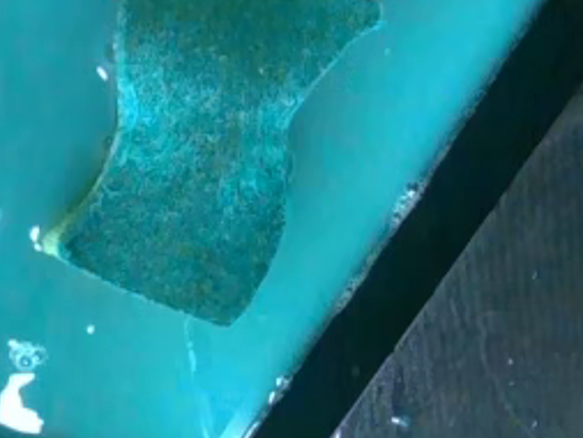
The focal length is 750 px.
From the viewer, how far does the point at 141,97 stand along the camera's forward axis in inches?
8.65

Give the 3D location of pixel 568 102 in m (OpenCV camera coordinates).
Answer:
(0.083, -0.035, 0.235)

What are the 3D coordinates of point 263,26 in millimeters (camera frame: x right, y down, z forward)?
(-8, -55, 215)

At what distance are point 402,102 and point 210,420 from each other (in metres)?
0.137

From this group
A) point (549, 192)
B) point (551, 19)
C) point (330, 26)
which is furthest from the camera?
point (549, 192)

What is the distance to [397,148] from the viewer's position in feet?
0.865

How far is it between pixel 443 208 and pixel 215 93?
0.091 metres

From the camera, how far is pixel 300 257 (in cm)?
26.9

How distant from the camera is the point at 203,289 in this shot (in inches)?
9.36

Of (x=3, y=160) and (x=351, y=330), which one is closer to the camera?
(x=3, y=160)

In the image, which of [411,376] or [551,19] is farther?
[411,376]

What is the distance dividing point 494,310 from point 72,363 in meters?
0.162

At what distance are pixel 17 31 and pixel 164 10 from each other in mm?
49

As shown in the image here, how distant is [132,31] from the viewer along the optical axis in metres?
0.210

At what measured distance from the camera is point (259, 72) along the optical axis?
21.9 cm

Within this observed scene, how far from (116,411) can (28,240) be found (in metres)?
0.075

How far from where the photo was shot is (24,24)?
220 mm

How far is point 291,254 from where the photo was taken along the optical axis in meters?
0.268

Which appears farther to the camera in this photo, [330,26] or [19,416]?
[19,416]

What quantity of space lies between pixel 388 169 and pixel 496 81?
4.7cm

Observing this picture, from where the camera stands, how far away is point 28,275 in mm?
248

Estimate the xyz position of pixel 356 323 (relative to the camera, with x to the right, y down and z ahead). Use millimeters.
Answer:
(22, 38, 272)

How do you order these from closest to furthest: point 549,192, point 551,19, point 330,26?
point 330,26 → point 551,19 → point 549,192
